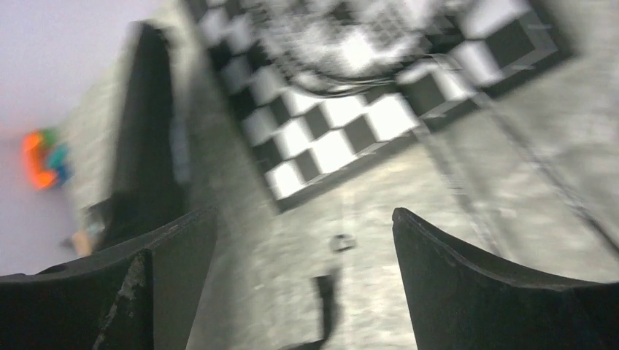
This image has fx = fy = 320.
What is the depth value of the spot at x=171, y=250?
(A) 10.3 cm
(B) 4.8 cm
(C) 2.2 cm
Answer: A
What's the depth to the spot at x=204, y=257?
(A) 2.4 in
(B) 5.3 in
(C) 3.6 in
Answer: B
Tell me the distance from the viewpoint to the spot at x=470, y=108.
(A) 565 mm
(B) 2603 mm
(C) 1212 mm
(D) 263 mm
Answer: D
